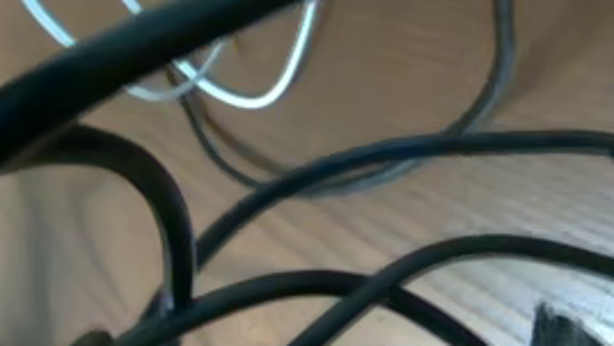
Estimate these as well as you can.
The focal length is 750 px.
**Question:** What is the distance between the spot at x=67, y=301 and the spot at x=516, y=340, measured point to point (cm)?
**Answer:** Roughly 29 centimetres in a straight line.

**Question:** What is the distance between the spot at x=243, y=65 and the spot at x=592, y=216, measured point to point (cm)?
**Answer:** Roughly 17 centimetres in a straight line.

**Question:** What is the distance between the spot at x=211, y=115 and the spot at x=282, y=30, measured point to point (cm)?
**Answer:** Roughly 6 centimetres in a straight line.

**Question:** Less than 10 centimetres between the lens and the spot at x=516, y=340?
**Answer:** no

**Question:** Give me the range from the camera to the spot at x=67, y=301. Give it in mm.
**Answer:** Approximately 435 millimetres.

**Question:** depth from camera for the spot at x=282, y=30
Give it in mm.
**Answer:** The depth is 307 millimetres.

